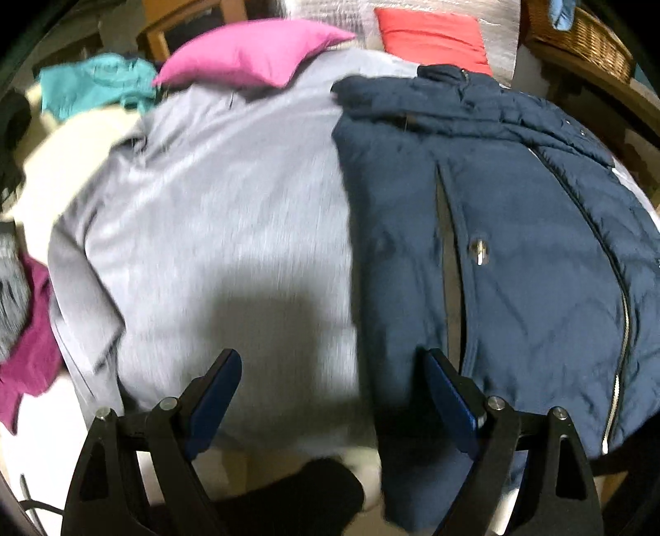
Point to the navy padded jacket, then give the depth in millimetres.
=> (515,256), 128 mm
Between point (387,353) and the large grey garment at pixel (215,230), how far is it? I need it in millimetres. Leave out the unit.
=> 174
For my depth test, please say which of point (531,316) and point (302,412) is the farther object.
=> point (302,412)
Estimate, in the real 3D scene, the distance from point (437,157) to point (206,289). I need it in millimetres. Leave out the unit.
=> 218
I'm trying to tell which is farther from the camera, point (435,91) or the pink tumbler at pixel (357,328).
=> not in view
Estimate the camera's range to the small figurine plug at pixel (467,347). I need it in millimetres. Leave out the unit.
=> no small figurine plug in view
